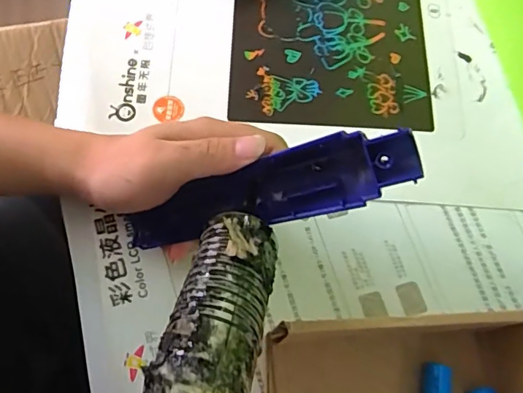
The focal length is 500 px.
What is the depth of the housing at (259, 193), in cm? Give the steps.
Edge pixels: (127, 216), (420, 157)
Actual size ≈ 16.4 cm
Apparent size = √((420 - 127)² + (216 - 157)²) = 299 px
Depth = focal length × actual size / apparent size = 500 × 16.4 / 299 = 27.4 cm
